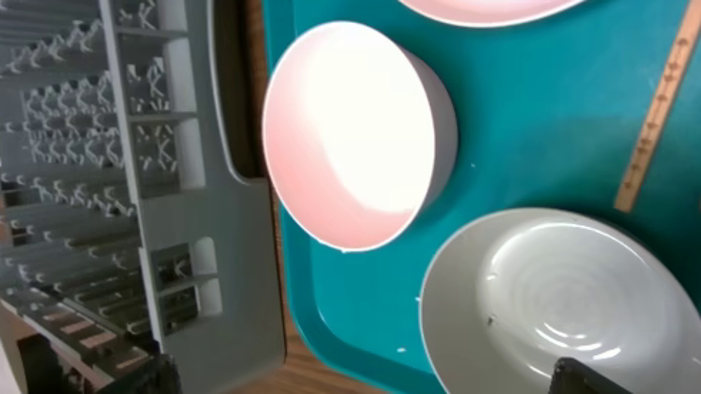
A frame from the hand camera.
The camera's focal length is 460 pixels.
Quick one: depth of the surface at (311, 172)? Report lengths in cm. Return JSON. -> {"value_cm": 29.5}
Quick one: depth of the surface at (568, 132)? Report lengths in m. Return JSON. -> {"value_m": 0.215}
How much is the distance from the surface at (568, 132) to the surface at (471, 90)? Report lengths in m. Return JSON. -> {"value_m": 0.054}
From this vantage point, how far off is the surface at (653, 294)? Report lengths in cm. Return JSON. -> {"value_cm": 20.1}
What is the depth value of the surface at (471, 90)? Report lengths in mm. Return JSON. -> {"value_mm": 244}
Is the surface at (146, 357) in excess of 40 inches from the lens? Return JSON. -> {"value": false}
